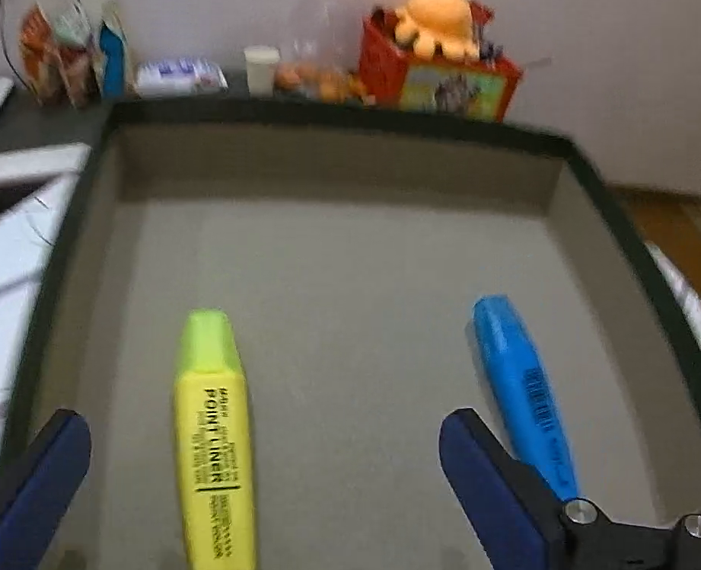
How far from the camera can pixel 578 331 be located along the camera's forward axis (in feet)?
0.804

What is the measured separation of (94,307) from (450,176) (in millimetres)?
213

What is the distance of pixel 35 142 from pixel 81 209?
0.779 m

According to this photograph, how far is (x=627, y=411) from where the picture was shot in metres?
0.217

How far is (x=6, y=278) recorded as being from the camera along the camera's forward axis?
0.190 metres

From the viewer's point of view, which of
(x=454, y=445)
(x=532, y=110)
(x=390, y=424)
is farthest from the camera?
(x=532, y=110)

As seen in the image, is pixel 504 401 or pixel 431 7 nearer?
pixel 504 401

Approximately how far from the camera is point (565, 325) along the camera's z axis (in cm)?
24.5

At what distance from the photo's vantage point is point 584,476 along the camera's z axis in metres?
0.189

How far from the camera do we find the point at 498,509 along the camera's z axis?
0.085 meters

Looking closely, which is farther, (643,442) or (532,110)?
(532,110)

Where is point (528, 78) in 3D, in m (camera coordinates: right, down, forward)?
(0.550, -0.595, 1.223)

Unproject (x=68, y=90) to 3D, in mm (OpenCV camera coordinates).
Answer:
(-570, -416, 789)

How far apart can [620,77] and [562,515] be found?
1.683 meters

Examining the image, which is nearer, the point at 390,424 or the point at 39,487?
the point at 39,487

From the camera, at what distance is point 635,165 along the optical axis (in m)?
1.660

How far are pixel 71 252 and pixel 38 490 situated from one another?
0.112m

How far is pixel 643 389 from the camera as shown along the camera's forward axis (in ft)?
0.697

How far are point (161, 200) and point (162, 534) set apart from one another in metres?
0.175

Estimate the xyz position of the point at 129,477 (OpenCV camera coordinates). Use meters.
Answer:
(-0.079, 0.072, 0.149)

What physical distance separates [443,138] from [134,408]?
0.217 meters

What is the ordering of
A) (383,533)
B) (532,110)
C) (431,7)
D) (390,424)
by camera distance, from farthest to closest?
(532,110) → (431,7) → (390,424) → (383,533)

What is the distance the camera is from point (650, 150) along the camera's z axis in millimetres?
1615
